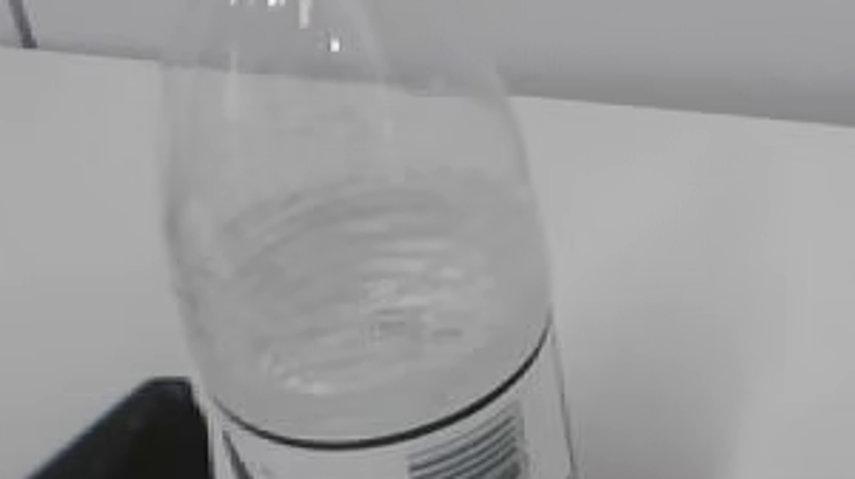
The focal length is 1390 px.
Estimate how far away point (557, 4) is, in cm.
55.9
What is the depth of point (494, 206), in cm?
22.8
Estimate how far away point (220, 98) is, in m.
0.209
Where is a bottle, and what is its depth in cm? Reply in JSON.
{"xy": [349, 212], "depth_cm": 21.5}
